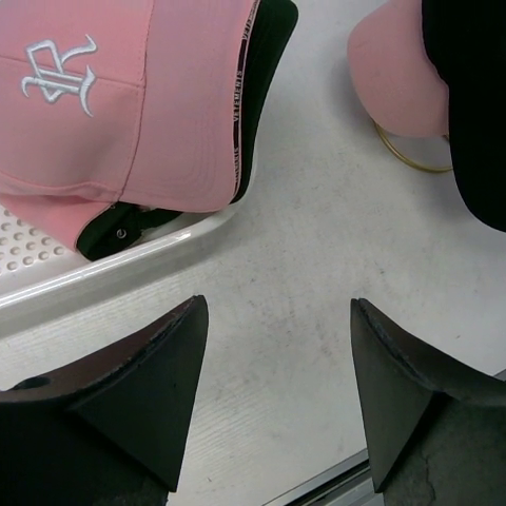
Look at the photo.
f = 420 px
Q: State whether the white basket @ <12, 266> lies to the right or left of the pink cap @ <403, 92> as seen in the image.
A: Left.
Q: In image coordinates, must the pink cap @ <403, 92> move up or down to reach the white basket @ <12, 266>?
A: Down.
